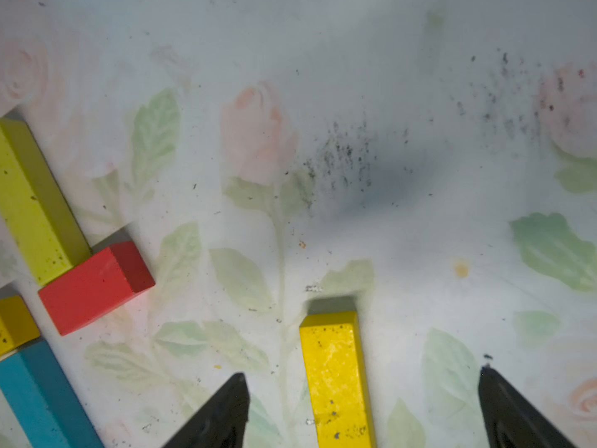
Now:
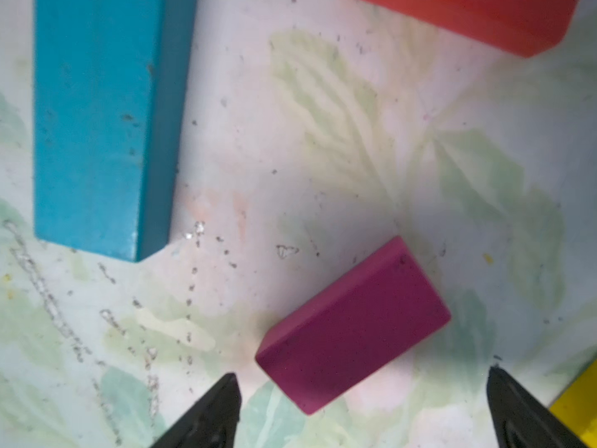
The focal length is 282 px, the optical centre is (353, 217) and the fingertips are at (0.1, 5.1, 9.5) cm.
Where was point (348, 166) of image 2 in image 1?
[138, 376]
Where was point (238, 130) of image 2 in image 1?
[98, 395]
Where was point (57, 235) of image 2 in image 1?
out of view
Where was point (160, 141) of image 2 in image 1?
[72, 425]
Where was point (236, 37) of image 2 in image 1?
[75, 364]
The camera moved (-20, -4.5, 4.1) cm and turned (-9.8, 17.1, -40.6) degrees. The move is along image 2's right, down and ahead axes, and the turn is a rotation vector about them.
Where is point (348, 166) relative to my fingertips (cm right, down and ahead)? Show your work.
In image 1: (138, 376)
Lens distortion: small
With the camera's turn undone = (138, 376) rotated by (9.8, -17.1, 40.6) degrees = (-87, 100)
Shift in x = -87 - 348 = -435 px
Pixels from centre = -87 - 353 = -440 px
Depth = (focal length × move right - pixels from centre × move ahead) / shift = (282 × (-20) - (-440) × 4.1) / (-435) = (-5640 - (-1804)) / (-435) = -3836 / (-435) = 8.8 cm
Right of the camera = (x - centre x) × depth / focal length = (348 - 353) × 8.8 / 282 = -0.2 cm
Down from the camera = (y - centre y) × depth / focal length = (166 - 217) × 8.8 / 282 = -1.6 cm
From the fingertips = (right, down, depth) - fingertips = (-0.2, -1.6, 8.8) - (0.1, 5.1, 9.5) = (-0.3, -6.7, -0.7) cm
Between the fingers? no
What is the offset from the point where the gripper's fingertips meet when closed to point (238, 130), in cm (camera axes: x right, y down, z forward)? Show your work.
In image 1: (98, 395)
Lens distortion: small
With the camera's turn undone = (98, 395) rotated by (9.8, -17.1, 40.6) degrees = (-175, 78)
Shift in x = -175 - 238 = -413 px
Pixels from centre = -175 - 353 = -528 px
Depth = (focal length × move right - pixels from centre × move ahead) / shift = (282 × (-20) - (-528) × 4.1) / (-413) = (-5640 - (-2164.8)) / (-413) = -3475.2 / (-413) = 8.4 cm
Right of the camera ≈ -3.4 cm
Down from the camera ≈ -2.4 cm
From the fingertips = (right, down, depth) - fingertips = (-3.4, -2.4, 8.4) - (0.1, 5.1, 9.5) = (-3.5, -7.5, -1.1) cm
Between the fingers? no
